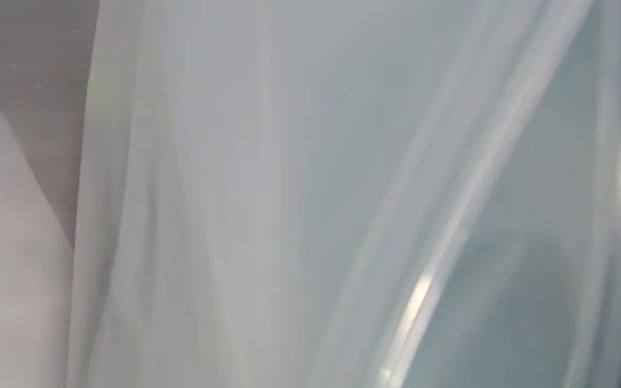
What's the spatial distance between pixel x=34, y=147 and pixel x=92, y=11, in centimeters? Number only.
7
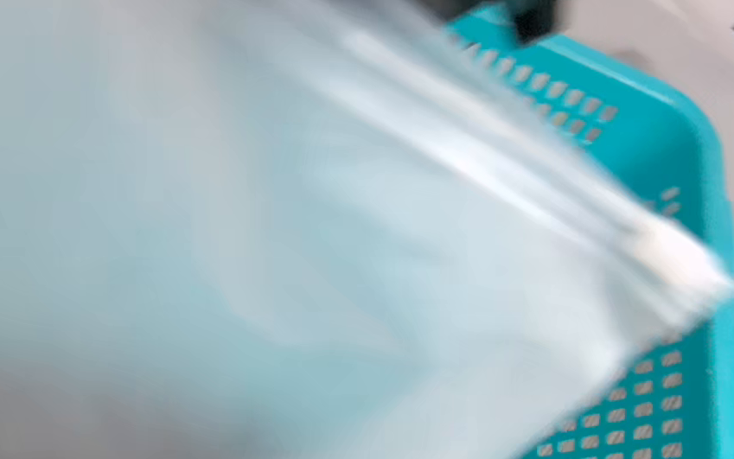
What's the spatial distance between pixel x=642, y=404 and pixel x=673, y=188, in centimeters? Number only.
12
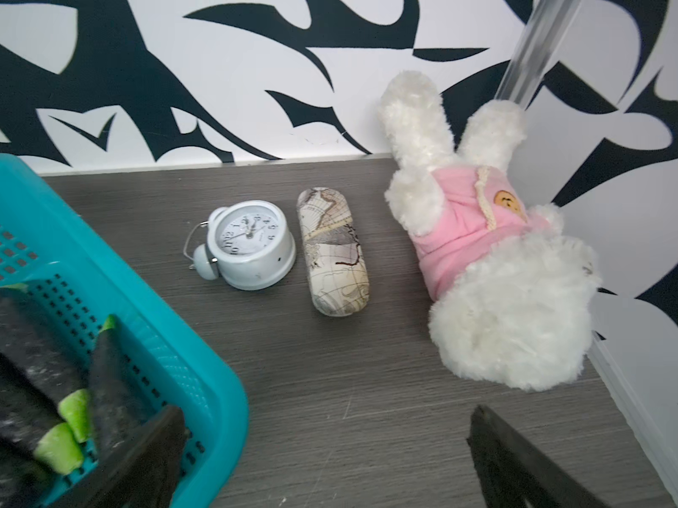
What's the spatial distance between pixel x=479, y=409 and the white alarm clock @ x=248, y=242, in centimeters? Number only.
25
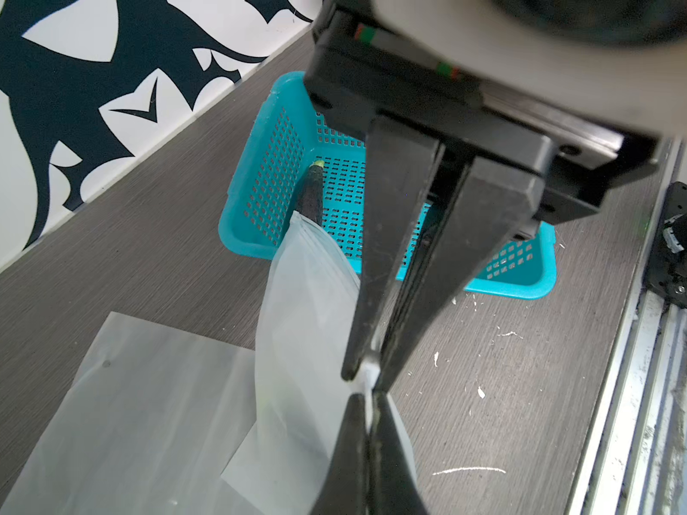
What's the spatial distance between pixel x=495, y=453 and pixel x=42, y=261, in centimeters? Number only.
62
